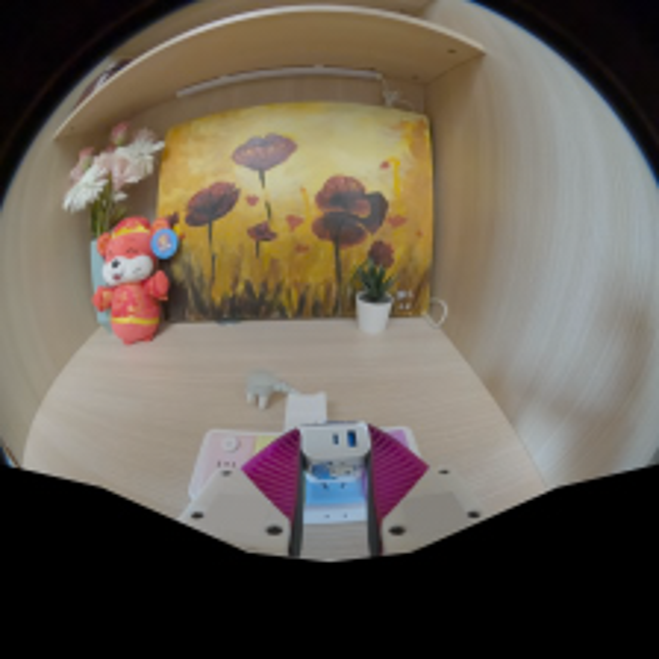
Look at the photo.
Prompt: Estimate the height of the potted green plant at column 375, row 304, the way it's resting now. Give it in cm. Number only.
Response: 11.8

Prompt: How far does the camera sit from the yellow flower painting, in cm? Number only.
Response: 37.6

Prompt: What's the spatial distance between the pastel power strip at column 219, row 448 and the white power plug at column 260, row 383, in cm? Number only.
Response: 8.5

